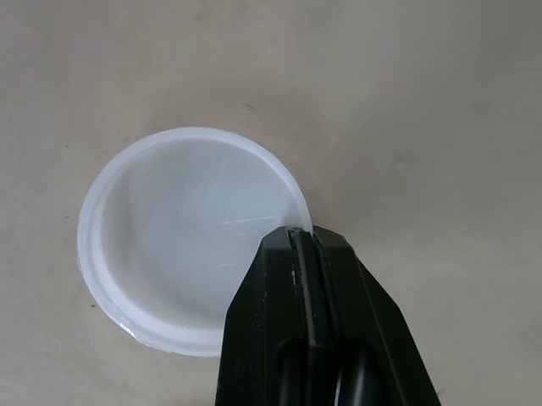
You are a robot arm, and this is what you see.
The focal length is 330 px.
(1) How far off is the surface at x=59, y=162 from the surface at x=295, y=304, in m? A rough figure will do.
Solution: 0.08 metres
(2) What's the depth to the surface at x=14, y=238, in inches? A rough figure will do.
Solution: 4 inches
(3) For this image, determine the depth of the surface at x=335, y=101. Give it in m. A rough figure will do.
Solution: 0.09 metres
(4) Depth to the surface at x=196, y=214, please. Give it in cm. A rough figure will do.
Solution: 10 centimetres
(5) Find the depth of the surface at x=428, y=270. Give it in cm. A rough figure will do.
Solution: 10 centimetres
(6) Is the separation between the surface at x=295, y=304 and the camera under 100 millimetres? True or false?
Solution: true
